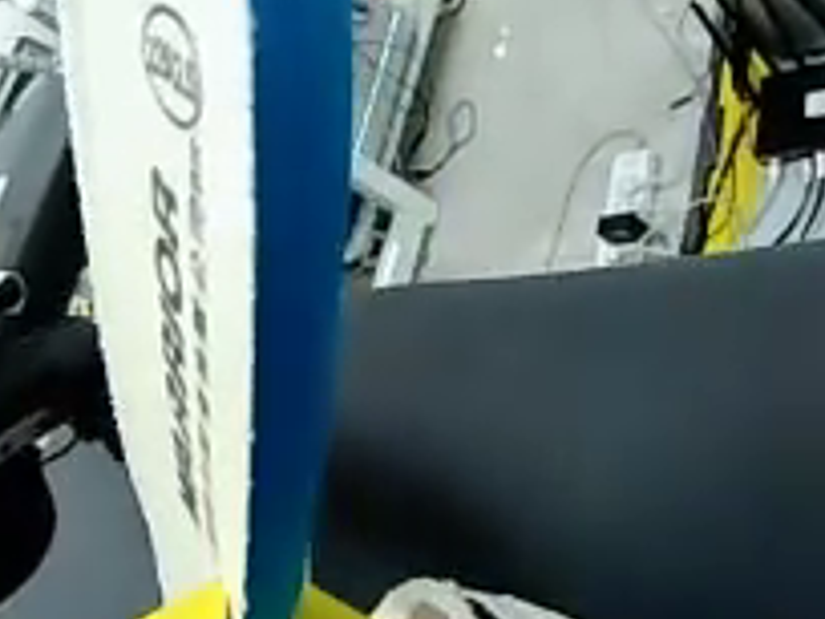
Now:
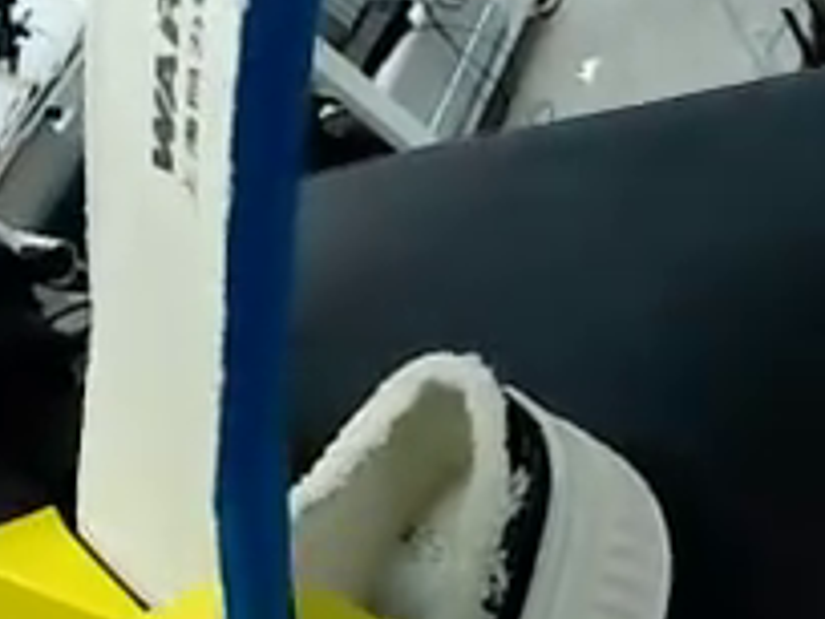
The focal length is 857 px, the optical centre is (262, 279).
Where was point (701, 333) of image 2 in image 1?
[643, 516]
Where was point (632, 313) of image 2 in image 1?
[584, 492]
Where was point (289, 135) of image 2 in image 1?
moved
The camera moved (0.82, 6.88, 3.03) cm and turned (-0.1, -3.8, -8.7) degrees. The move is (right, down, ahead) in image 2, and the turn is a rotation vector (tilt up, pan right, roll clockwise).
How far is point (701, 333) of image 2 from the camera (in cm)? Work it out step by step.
Same point in image 1: (643, 516)
Lens distortion: too large to triangulate
Depth by eye ≈ 17.6 cm
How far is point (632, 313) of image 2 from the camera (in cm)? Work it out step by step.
Same point in image 1: (584, 492)
Lens distortion: too large to triangulate
Depth by eye ≈ 19.7 cm
